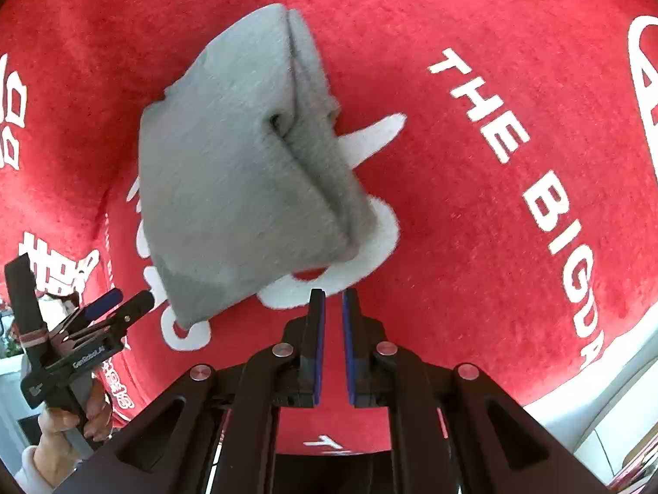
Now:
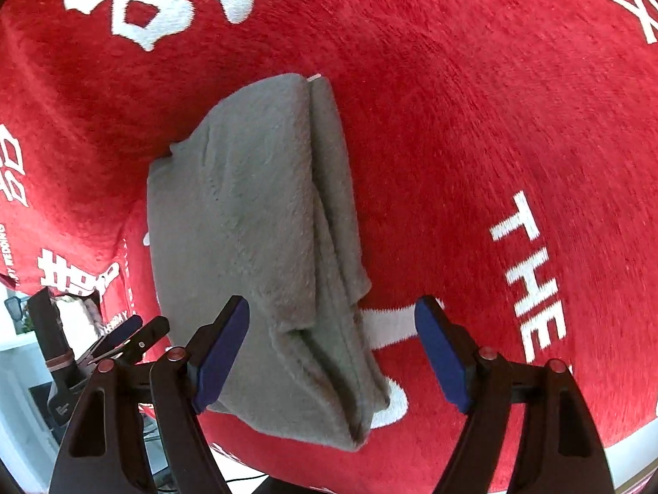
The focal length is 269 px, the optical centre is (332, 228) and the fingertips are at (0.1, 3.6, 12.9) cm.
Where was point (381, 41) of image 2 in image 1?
out of view
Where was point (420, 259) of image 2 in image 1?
[376, 90]
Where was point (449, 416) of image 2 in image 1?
[448, 235]
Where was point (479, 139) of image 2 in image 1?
[410, 26]
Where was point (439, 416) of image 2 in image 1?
[437, 236]
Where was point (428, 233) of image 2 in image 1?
[380, 75]
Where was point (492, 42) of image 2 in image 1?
out of view
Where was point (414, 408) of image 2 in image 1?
[406, 227]
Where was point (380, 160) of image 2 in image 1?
[339, 44]
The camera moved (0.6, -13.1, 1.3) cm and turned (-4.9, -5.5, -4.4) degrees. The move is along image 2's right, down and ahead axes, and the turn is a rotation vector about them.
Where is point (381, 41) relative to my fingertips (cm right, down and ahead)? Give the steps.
Match in image 1: out of view, so can't triangulate
Depth ≈ 16.3 cm
Right of the camera ≈ 3.6 cm
Down from the camera ≈ -14.0 cm
Offset = (right, down, depth) − fingertips = (3.6, -14.0, 16.3) − (0.1, 3.6, 12.9) = (3.5, -17.6, 3.4) cm
Would closing now pinch that exact spot? no
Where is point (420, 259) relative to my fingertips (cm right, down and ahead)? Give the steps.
Match in image 1: (376, 90)
Lens distortion: too large to triangulate
Depth ≈ 15.3 cm
Right of the camera ≈ 5.2 cm
Down from the camera ≈ 1.8 cm
Offset = (right, down, depth) − fingertips = (5.2, 1.8, 15.3) − (0.1, 3.6, 12.9) = (5.1, -1.8, 2.4) cm
Would closing now pinch that exact spot? no
